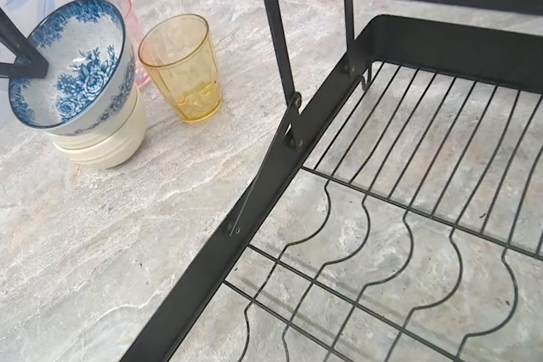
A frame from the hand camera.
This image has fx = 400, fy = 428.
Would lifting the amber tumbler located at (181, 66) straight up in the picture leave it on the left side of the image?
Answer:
Yes
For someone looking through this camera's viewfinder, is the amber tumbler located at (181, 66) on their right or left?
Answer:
Left
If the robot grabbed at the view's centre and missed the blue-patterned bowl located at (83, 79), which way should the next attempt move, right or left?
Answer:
Left
